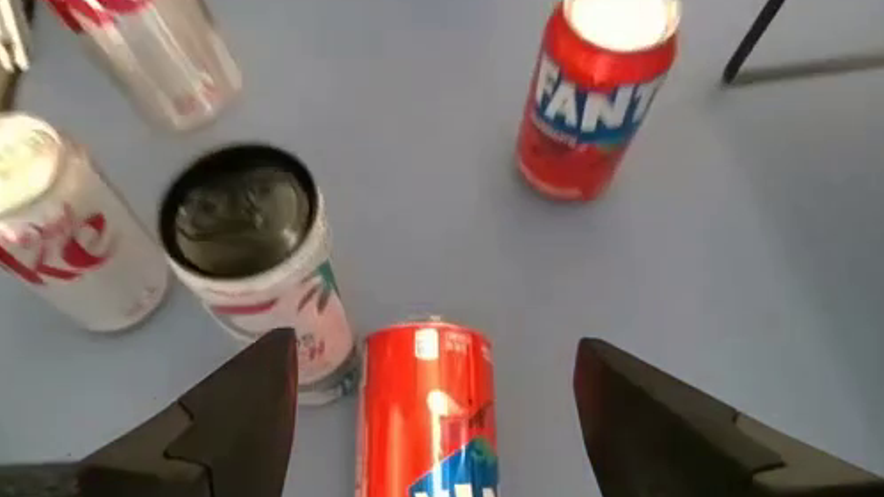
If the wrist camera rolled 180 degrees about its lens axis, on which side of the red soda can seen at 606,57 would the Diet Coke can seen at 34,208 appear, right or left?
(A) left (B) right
(B) right
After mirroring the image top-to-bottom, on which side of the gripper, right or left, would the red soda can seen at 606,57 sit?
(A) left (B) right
(B) right
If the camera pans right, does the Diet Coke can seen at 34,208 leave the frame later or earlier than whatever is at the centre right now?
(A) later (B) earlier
(B) earlier
